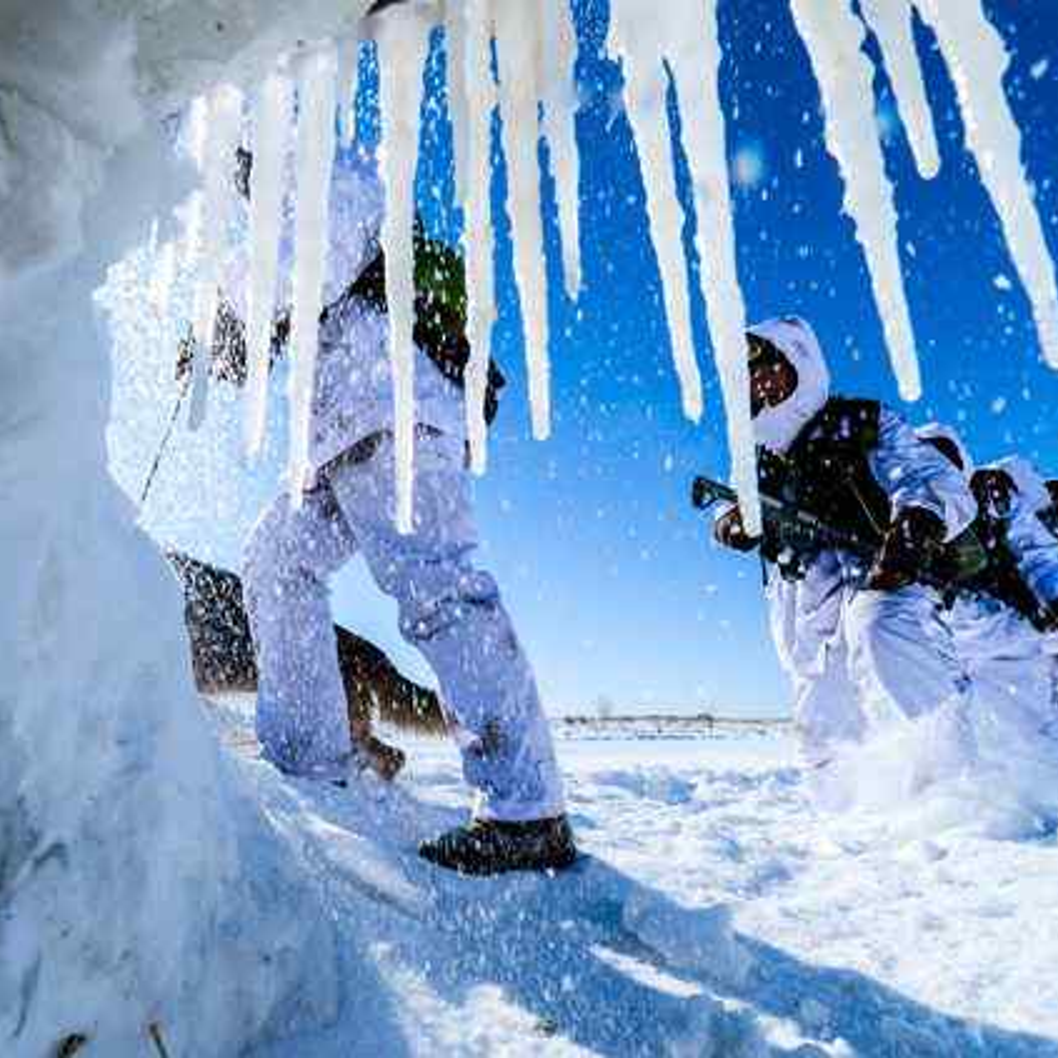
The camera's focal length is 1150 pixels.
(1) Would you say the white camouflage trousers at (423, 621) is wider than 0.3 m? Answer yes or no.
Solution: Yes.
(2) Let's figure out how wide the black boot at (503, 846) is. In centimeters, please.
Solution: 9.0 cm.
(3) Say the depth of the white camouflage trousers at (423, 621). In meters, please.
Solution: 2.173 m.
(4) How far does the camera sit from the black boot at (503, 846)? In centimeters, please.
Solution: 205.2 cm.
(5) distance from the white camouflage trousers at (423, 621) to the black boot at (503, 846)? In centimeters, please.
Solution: 43.4 cm.
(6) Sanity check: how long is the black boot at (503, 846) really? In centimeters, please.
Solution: 27.8 cm.
